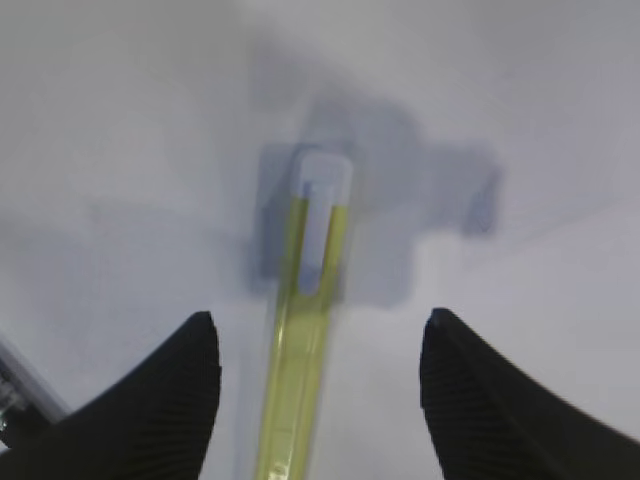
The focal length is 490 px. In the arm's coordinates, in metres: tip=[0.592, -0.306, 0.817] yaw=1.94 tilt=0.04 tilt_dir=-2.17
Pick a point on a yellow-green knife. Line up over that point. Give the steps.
Yellow-green knife: pixel (321, 189)
Spot straight below the gripper: (317, 301)
Gap right in the image ≈ 0.001 m
Gap up in the image ≈ 0.031 m
Image right, in the arm's axes = (cos(yaw), sin(yaw)) = (cos(1.94), sin(1.94)) = (-0.361, 0.933)
Image up, in the arm's axes = (-sin(yaw), cos(yaw)) = (-0.933, -0.361)
Move = gap right × image right + gap up × image up = 0.001 × (-0.361, 0.933) + 0.031 × (-0.933, -0.361) = (-0.029, -0.010) m
New position = tip + move = (0.592, -0.306) + (-0.029, -0.010) = (0.563, -0.316) m
Length of the move = √((-0.029)² + (-0.010)²) = 0.031 m
Lined up before the move (within 0.02 m)? 0.031 ≥ 0.02, so no
